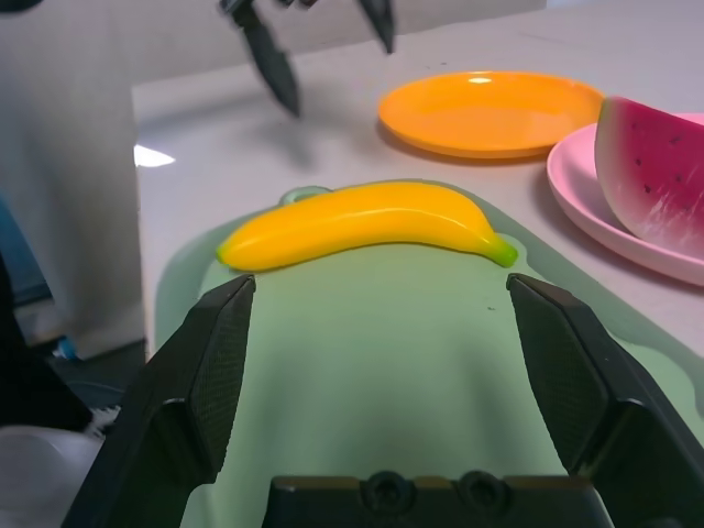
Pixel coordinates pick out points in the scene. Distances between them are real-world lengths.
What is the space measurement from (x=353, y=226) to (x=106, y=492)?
193mm

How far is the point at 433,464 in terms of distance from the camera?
150mm

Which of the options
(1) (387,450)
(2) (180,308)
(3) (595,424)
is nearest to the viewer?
(3) (595,424)

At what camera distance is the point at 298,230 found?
0.24m

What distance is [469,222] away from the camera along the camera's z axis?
237mm

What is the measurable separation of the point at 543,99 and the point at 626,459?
40.6 centimetres

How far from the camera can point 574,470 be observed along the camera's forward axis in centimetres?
8.6

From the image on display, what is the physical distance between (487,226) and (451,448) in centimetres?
12.9

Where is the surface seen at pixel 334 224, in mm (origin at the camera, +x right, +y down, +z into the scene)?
(-6, -22, 244)

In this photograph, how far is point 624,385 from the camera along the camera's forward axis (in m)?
0.08

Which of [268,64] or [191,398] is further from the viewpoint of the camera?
[268,64]

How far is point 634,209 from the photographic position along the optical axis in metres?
0.23

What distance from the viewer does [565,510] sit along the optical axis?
0.06m

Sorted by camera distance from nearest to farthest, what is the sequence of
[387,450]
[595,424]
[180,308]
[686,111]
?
[595,424], [387,450], [180,308], [686,111]

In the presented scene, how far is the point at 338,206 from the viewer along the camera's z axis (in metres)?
0.25

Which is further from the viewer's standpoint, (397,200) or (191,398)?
(397,200)

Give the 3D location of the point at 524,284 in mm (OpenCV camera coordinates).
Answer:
(48, 6, 116)

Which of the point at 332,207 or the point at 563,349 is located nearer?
the point at 563,349

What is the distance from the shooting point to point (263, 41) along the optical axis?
291 mm

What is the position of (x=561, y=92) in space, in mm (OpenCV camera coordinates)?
(202, -160, 402)

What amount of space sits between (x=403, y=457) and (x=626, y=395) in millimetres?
94

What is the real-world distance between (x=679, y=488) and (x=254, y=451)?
0.425 ft
